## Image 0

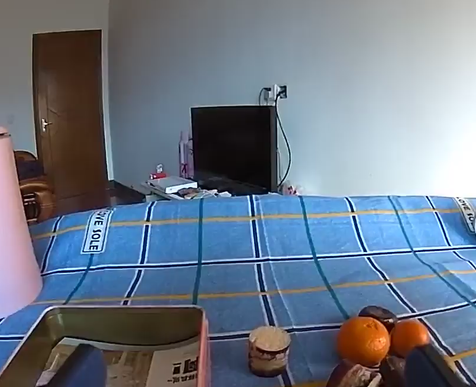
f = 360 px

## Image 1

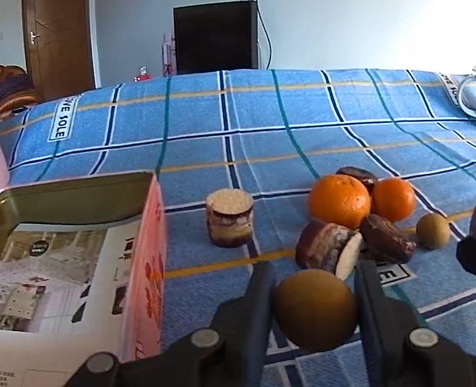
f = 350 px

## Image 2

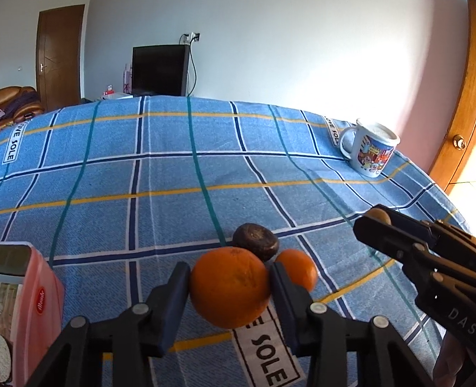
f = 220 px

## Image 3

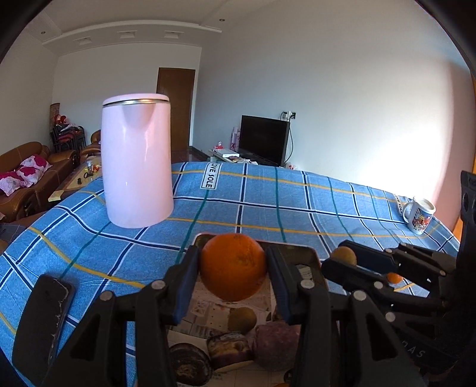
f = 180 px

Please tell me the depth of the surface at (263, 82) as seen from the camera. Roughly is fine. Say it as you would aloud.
Six feet.
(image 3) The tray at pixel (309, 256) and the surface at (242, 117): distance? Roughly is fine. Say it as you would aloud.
Seven feet.
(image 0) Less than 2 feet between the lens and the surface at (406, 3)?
No.
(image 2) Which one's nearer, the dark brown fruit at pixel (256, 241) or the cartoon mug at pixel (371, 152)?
The dark brown fruit.
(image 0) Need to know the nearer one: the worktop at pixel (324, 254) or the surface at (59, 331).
The surface at (59, 331).
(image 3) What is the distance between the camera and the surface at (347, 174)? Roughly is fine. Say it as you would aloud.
Four feet.
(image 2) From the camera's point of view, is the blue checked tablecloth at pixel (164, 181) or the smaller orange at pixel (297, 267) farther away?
The blue checked tablecloth.
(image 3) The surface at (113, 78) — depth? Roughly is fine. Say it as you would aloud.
Eight feet.
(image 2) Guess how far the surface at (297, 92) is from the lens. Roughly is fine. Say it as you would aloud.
Four feet.
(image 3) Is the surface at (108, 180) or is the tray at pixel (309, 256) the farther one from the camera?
The surface at (108, 180).
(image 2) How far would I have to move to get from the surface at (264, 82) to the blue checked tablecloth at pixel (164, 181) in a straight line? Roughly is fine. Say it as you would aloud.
Four feet.
